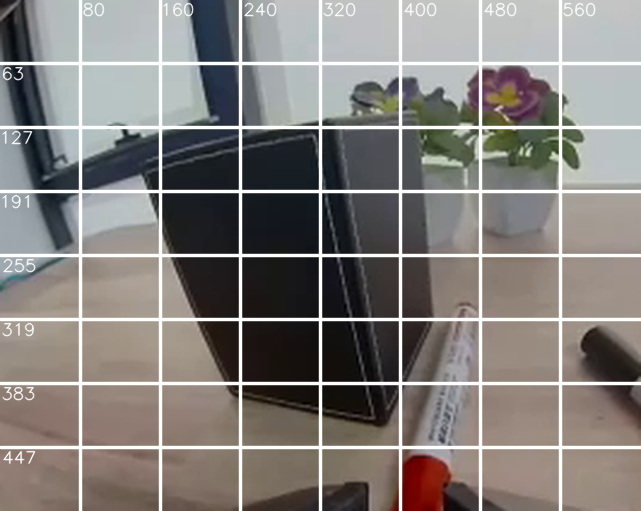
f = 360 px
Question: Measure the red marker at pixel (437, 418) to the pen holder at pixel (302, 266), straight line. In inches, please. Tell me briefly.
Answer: I get 2.9 inches.

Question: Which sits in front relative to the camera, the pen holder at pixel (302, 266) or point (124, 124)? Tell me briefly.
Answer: The pen holder at pixel (302, 266), by the look of it.

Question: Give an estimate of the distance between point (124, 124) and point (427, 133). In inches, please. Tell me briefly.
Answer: Straight line: 46.6 inches.

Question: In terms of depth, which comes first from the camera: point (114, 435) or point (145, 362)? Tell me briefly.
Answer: The nearer one is point (114, 435).

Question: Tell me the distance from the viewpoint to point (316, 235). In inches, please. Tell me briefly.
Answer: It's 4.5 inches away.

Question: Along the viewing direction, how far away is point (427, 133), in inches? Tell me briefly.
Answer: Somewhere near 10.2 inches.

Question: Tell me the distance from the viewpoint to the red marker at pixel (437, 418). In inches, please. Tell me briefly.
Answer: Maybe 4.7 inches.

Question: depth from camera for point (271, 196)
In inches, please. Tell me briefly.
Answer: Maybe 4.6 inches.

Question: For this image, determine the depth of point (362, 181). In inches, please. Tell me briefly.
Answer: Roughly 4.5 inches.

